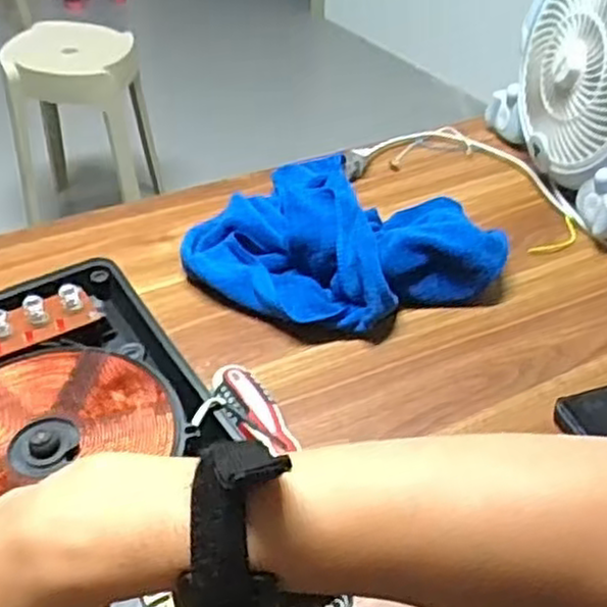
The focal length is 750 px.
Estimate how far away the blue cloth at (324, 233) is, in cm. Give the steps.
Opposite edges: (228, 200), (480, 301)
Real span ≈ 24.2 cm
Span in pixels = √((480 − 228)² + (301 − 200)²) = 271 px
Depth = focal length × real span ÷ span in pixels = 750 × 24.2 ÷ 271 = 67.0 cm
